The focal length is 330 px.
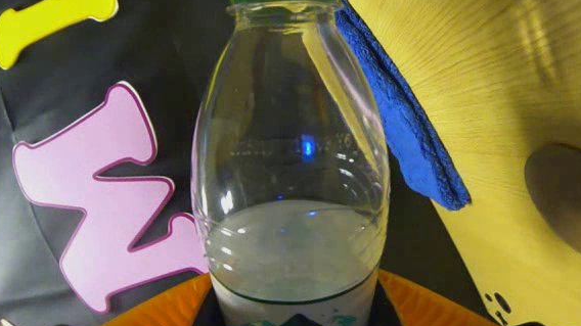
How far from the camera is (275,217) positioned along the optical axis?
8.7cm

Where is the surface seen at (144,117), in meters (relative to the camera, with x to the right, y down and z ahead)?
(-0.215, -0.072, 0.444)

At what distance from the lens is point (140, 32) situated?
0.406 m

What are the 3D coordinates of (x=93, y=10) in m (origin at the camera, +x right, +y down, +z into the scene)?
(-0.298, -0.245, 0.373)

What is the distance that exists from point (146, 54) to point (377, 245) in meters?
0.454

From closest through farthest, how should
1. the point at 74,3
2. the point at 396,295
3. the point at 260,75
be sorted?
the point at 260,75 → the point at 396,295 → the point at 74,3

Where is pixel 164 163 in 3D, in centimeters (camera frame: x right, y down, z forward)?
(-18.4, 0.4, 45.3)

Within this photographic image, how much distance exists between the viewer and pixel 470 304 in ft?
1.662

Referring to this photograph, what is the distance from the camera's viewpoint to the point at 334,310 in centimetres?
9.5

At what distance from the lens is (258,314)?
9.7 cm

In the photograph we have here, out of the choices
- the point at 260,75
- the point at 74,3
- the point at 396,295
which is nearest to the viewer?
the point at 260,75

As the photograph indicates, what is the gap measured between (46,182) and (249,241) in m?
0.527

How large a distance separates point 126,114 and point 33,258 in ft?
1.246

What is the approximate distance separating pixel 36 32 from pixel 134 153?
28.7 cm

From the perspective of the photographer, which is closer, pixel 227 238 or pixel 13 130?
pixel 227 238

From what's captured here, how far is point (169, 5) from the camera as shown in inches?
15.63

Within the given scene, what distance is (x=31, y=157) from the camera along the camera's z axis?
434 millimetres

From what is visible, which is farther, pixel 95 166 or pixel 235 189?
pixel 95 166

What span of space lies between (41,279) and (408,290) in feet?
2.156

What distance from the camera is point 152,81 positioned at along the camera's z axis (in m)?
0.442

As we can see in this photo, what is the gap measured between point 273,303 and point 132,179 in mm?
421

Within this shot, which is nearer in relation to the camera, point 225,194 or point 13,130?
point 225,194

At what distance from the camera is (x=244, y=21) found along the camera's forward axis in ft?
0.269
